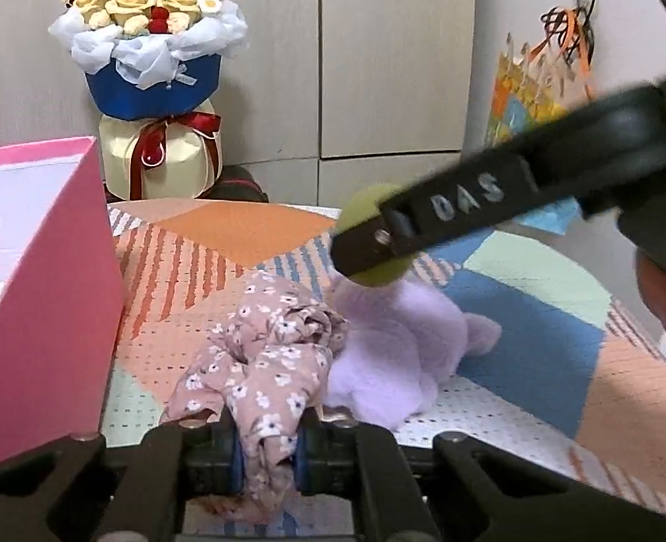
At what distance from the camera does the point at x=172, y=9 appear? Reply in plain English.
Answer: The range from the camera to the point at x=172, y=9 is 0.556 m.
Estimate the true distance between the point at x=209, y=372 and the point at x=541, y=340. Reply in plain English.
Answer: The point at x=209, y=372 and the point at x=541, y=340 are 0.241 m apart.
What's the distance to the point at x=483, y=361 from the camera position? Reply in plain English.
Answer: The distance from the camera to the point at x=483, y=361 is 0.282 m.
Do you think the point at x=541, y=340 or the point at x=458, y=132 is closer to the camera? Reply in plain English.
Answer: Out of the point at x=541, y=340 and the point at x=458, y=132, closest to the camera is the point at x=541, y=340.
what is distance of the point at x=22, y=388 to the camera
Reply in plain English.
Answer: The depth at the point at x=22, y=388 is 0.131 m.
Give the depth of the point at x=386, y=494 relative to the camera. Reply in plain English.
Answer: The depth of the point at x=386, y=494 is 0.073 m.
